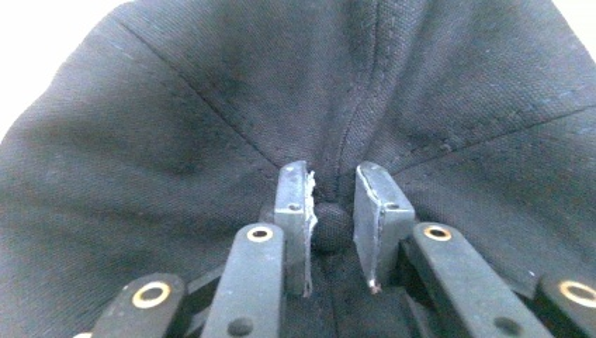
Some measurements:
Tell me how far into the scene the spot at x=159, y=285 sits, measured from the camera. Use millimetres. 59 millimetres
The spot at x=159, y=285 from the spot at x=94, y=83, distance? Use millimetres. 61 millimetres
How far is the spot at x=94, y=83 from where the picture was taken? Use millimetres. 85 millimetres
